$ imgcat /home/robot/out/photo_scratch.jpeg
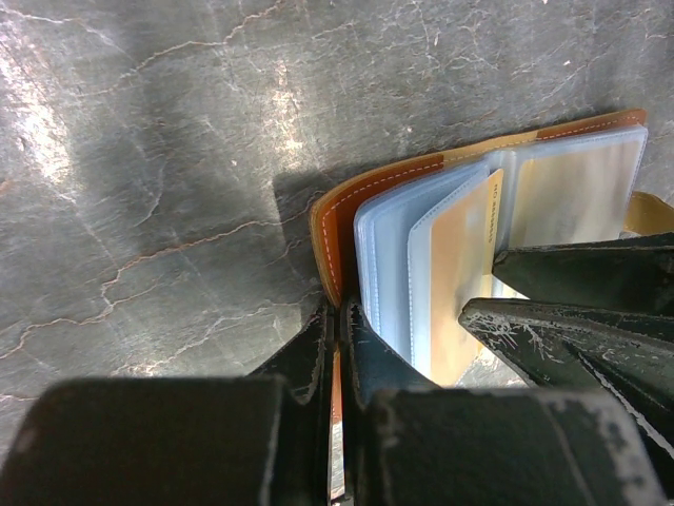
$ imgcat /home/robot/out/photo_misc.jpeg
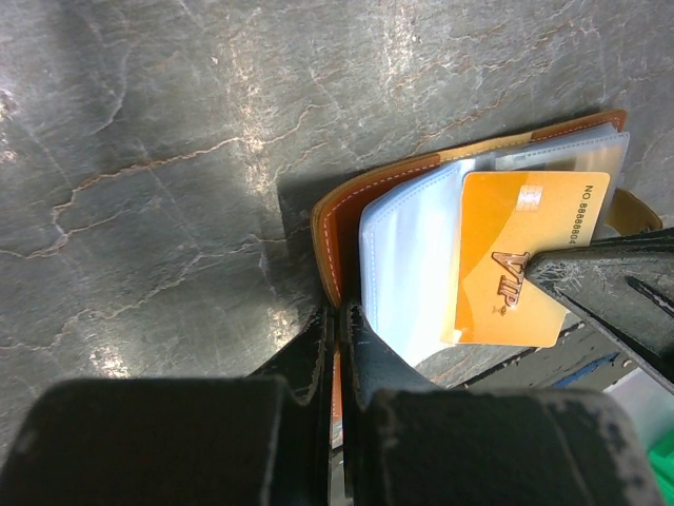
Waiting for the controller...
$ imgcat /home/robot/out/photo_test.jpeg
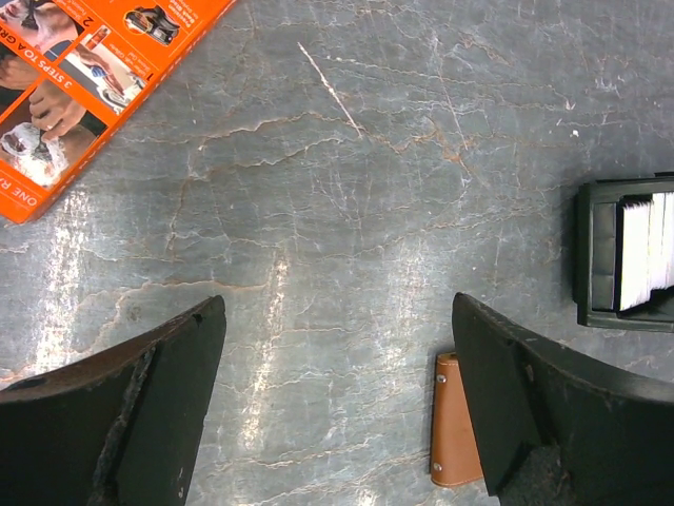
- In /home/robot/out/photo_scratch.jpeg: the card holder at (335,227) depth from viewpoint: 0.123 metres
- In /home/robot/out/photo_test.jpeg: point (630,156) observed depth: 0.395 metres
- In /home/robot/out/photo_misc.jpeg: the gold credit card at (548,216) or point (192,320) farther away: The gold credit card at (548,216)
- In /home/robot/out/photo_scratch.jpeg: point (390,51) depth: 0.123 metres
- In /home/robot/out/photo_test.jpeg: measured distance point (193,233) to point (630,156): 0.406 metres
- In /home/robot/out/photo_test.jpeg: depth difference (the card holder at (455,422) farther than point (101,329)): 0.097 metres
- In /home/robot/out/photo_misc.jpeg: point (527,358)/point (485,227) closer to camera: Point (485,227)
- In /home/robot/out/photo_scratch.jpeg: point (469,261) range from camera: 0.154 metres
